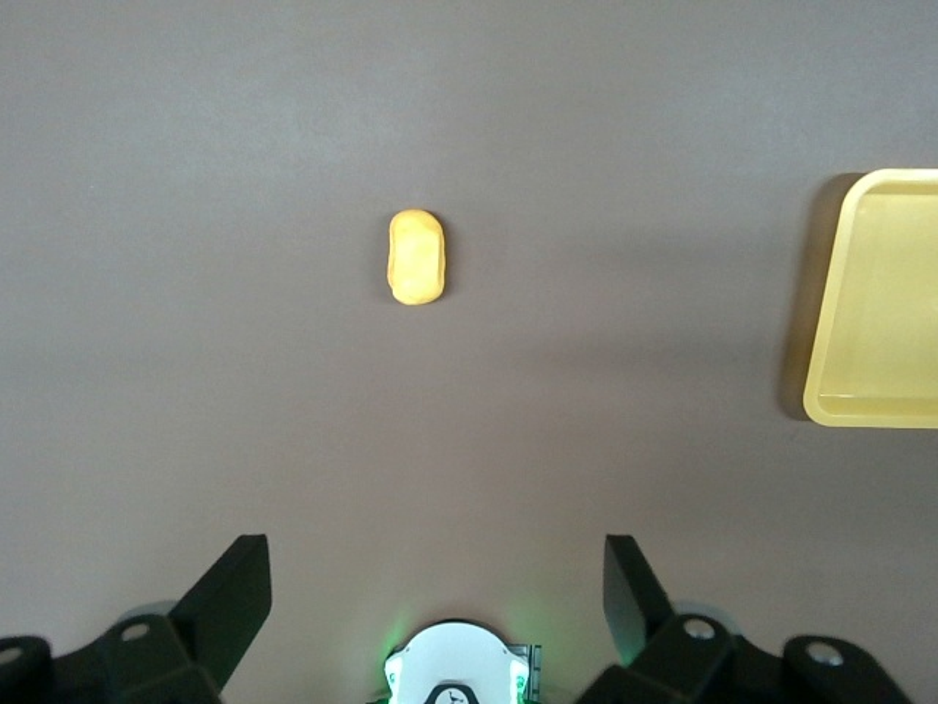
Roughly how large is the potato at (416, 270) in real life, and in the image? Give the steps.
Actual size ≈ 9.0 cm
Edges: (416, 210), (416, 304)
Size in the image = 304 - 210 = 94 px
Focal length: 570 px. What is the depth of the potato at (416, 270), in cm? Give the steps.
Depth = focal length * actual size / size in the image = 570 * 9.0 / 94 = 54.6 cm
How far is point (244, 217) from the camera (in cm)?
58.2
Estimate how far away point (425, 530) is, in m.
0.680
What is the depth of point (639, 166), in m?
0.555
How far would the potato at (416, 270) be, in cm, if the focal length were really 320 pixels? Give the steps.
Depth = focal length * actual size / size in the image = 320 * 9.0 / 94 = 30.6 cm
